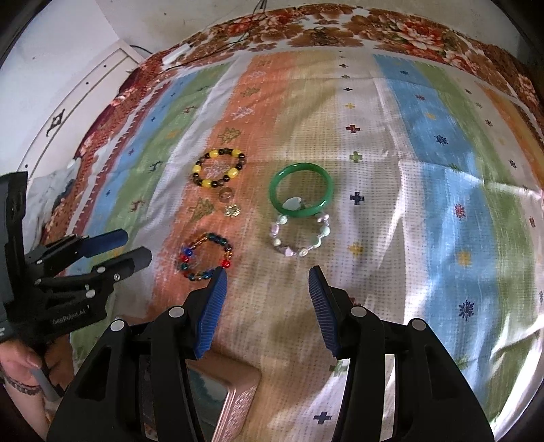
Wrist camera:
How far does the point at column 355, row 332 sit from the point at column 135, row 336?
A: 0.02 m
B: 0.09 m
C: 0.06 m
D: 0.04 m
B: 0.09 m
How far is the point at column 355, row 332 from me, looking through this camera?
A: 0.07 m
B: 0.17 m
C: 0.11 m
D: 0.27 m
A: 0.07 m
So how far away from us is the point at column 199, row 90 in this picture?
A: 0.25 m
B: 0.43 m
B: 0.43 m
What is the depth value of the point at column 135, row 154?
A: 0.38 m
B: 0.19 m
A: 0.38 m
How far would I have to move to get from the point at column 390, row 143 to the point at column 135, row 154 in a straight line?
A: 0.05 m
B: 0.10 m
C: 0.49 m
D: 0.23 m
C: 0.49 m
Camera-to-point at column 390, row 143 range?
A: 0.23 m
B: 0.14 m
A: 0.23 m
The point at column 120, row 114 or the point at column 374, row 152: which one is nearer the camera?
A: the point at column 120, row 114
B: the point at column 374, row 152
B: the point at column 374, row 152
